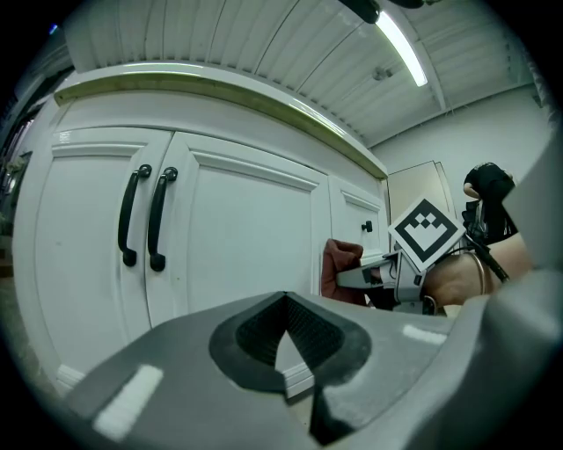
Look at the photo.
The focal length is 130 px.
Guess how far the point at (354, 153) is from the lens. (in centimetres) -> 31.9
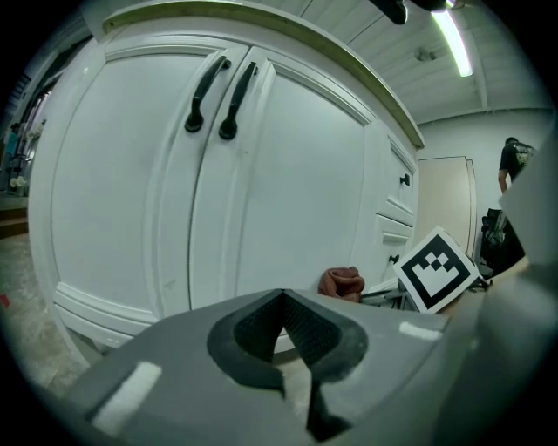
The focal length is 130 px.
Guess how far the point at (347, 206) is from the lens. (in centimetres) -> 19.2
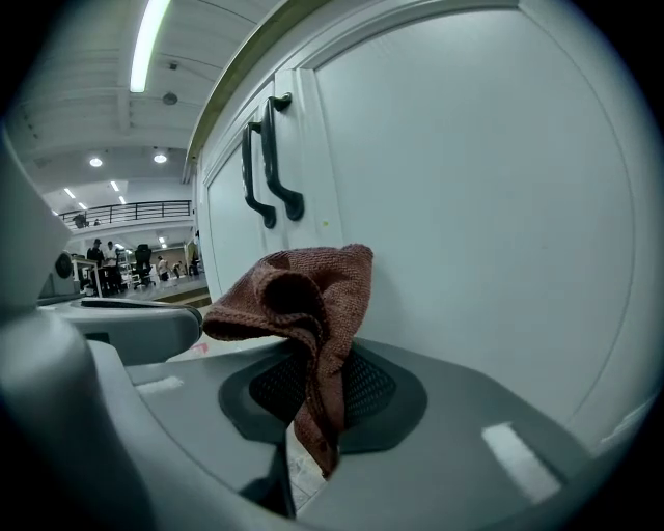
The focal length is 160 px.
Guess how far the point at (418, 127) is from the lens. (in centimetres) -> 6.1
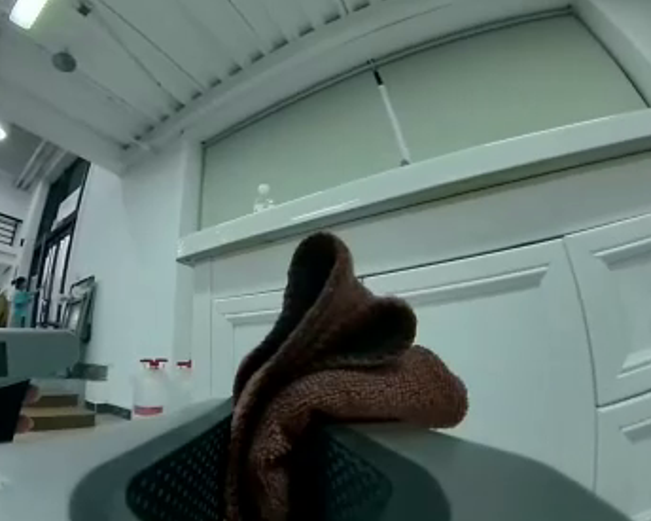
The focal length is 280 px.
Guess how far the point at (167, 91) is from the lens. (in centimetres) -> 222.5
